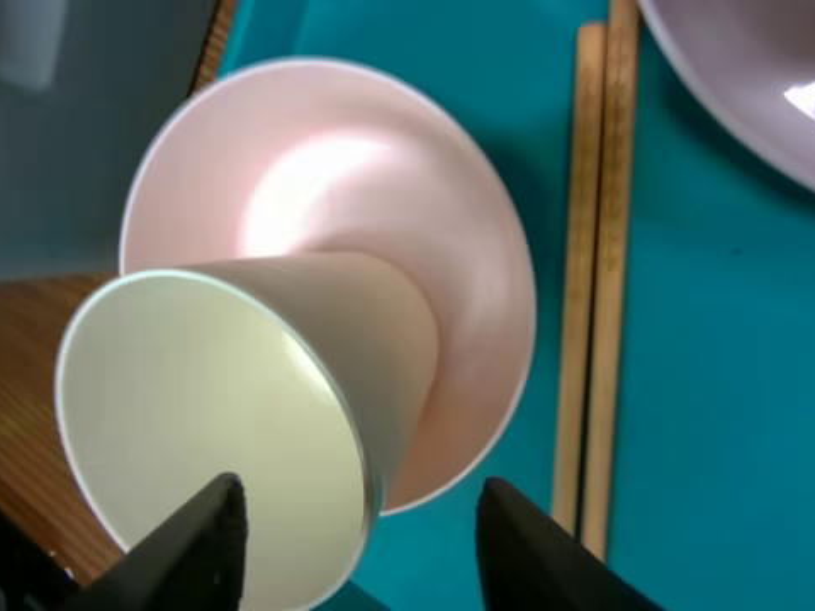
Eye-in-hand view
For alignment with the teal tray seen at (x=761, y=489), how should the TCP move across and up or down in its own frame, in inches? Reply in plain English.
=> It's 4.5 in right and 1.6 in down in the gripper's frame.
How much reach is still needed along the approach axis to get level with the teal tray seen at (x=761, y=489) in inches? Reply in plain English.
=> Close to 1.9 in.
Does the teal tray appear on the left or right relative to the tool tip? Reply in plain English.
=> The teal tray? right.
